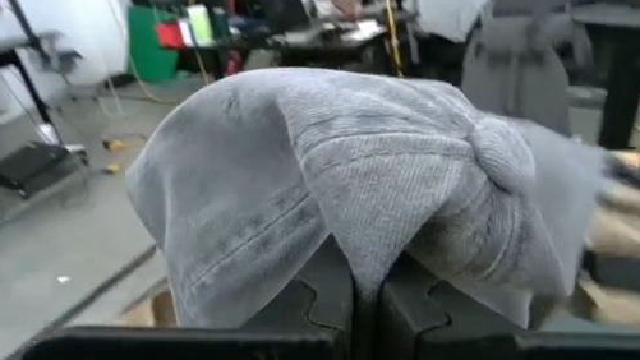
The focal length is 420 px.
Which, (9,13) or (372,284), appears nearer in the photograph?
(372,284)

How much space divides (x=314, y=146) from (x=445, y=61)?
3.252m

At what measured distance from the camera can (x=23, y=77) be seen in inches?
116.55

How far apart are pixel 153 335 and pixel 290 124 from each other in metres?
0.070

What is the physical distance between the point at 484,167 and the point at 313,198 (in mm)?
39

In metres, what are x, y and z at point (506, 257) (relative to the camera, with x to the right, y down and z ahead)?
(0.044, 0.018, 0.098)

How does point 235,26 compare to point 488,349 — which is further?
point 235,26

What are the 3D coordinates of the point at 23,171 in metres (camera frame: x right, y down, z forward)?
(-2.165, -0.061, 2.904)

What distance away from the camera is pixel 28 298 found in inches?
79.35

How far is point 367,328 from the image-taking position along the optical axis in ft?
0.253

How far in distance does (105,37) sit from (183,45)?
8.482 feet

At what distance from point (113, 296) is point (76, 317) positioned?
176mm

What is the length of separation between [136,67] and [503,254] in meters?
5.376

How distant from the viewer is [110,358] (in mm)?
34

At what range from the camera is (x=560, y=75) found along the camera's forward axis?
323 mm

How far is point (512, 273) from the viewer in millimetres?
101

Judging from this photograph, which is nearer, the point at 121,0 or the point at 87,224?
the point at 87,224

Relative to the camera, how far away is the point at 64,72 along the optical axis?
4.397 meters

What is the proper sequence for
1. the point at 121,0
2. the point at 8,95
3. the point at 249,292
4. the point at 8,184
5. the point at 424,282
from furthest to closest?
the point at 121,0 → the point at 8,95 → the point at 8,184 → the point at 249,292 → the point at 424,282

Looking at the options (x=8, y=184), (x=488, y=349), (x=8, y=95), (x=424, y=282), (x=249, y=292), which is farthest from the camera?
(x=8, y=95)

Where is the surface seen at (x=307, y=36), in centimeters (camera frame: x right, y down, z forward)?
(-7.7, -84.3, 241.3)

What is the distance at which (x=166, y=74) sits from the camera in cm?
489.4

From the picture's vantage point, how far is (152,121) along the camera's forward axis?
13.275ft
